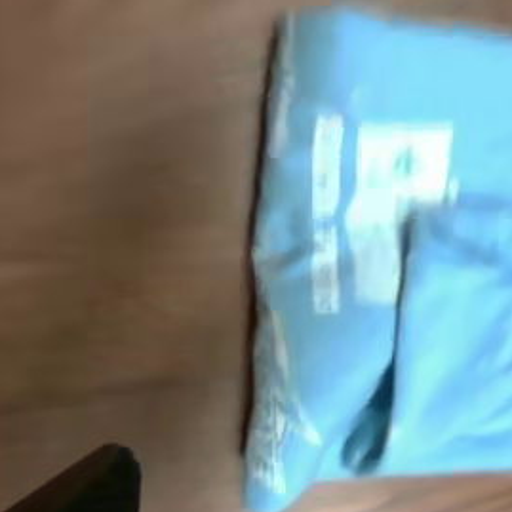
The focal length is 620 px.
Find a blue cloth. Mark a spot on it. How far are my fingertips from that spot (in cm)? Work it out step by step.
Where the fingertips would meet: pixel (327, 477), depth ≈ 9.5 cm
Blue cloth: pixel (493, 162), depth ≈ 31.0 cm
Forward = object depth - fingertip depth = 31.0 - 9.5 = 21.5 cm
Right of the fingertips ≈ 8.2 cm
Down from the fingertips ≈ -8.2 cm
Total distance = sqrt(forward^2 + right^2 + down^2) = sqrt(21.5^2 + 8.2^2 + (-8.2)^2) = 24.4 cm
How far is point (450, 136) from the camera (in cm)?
29.8
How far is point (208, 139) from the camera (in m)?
0.31
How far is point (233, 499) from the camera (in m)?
0.34
